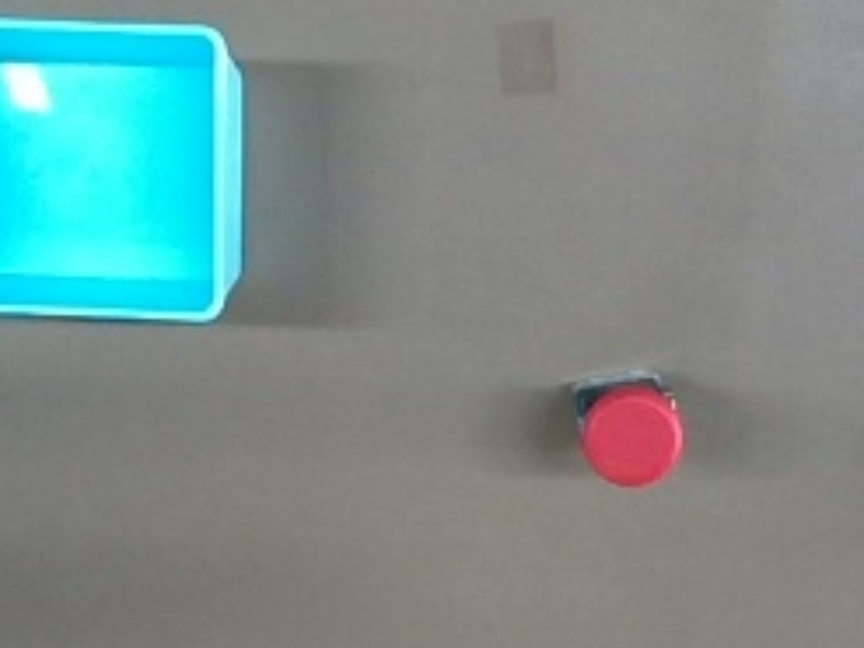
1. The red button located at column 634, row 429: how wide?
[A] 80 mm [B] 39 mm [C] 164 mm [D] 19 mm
[B]
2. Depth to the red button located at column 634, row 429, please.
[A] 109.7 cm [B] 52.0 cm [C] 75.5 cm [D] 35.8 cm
[B]
